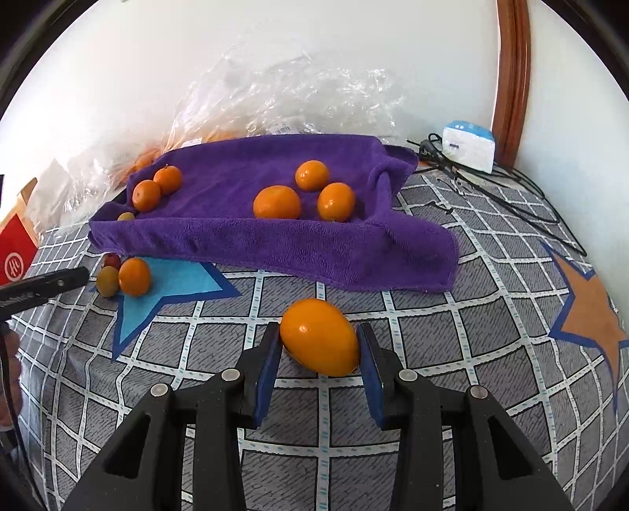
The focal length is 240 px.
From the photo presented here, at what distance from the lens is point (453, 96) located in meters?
0.35

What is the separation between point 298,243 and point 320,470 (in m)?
0.13

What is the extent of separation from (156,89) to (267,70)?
0.858ft

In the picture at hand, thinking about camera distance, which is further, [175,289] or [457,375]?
[175,289]

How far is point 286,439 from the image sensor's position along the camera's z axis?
95 mm

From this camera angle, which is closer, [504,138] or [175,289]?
[175,289]

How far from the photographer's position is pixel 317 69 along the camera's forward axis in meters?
0.32

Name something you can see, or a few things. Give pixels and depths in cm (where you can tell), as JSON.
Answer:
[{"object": "mandarin", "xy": [276, 203], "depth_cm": 18.2}, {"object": "purple towel", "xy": [256, 244], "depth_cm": 15.9}, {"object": "oval orange fruit", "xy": [320, 336], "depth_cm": 9.8}, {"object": "white-blue box", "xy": [469, 146], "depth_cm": 28.4}, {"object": "red box", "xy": [15, 251]}]

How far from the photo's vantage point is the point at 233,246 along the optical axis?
0.16 metres

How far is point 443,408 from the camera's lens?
0.06 meters

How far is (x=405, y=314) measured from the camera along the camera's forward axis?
13.9cm

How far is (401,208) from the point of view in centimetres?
21.8

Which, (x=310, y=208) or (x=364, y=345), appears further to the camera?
(x=310, y=208)

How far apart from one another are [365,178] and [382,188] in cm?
7.1

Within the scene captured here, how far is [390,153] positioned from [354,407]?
28.4 centimetres

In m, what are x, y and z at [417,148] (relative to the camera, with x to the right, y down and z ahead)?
(0.167, -0.203, 0.352)

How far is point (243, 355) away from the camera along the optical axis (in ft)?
0.28

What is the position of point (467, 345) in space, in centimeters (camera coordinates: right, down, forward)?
(8.8, 4.6, 11.9)
